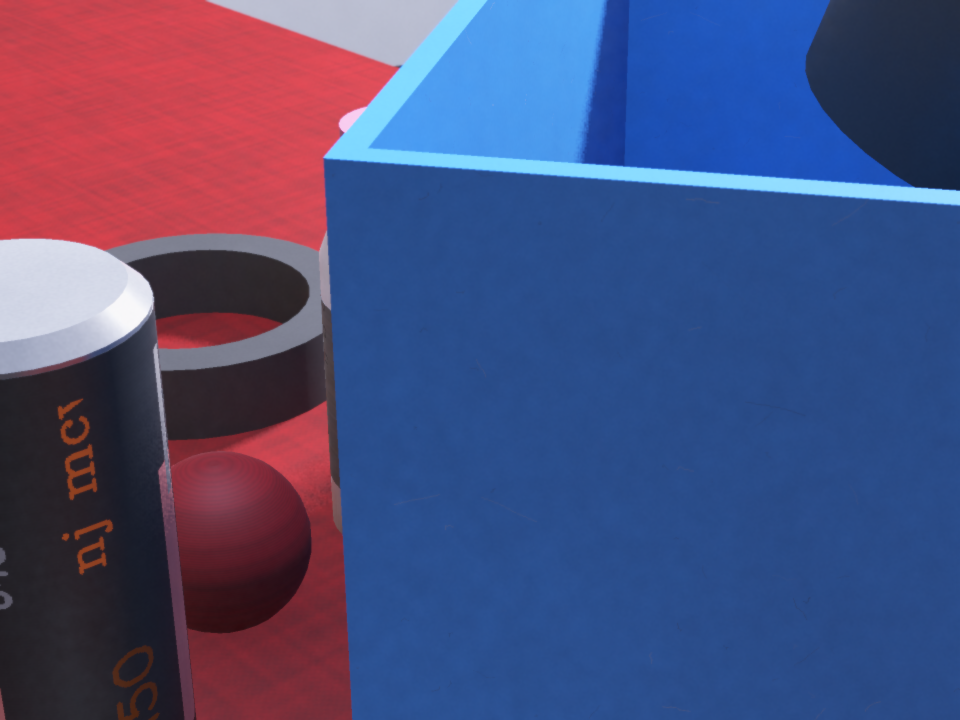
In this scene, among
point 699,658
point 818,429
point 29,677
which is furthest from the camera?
point 29,677

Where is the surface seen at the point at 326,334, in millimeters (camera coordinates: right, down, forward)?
(-41, -7, 467)

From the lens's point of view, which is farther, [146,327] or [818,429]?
[146,327]

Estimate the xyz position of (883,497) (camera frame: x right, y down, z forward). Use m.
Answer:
(0.064, 0.022, 0.279)

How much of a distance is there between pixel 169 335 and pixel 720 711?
13.43 inches

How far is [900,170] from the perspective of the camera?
1.278 ft

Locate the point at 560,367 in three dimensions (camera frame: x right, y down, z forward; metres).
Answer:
(0.013, 0.001, 0.281)

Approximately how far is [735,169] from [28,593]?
319 mm

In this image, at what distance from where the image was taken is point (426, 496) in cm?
29.8

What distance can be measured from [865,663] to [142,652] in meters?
0.135

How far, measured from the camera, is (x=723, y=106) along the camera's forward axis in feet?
1.845

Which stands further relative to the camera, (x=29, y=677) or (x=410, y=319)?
(x=29, y=677)

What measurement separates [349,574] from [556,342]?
61mm

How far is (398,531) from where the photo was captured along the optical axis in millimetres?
303

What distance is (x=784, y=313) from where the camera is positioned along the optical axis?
269mm

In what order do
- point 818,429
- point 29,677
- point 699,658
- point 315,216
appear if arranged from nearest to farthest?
1. point 818,429
2. point 699,658
3. point 29,677
4. point 315,216

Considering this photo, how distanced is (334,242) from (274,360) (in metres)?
0.262

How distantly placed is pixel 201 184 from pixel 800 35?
0.283m

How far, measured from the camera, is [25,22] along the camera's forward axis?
37.09 inches

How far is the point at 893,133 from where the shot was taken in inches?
15.31

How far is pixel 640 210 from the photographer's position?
266 millimetres

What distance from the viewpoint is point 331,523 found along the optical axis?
49.7cm

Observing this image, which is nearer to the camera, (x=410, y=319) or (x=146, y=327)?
(x=410, y=319)
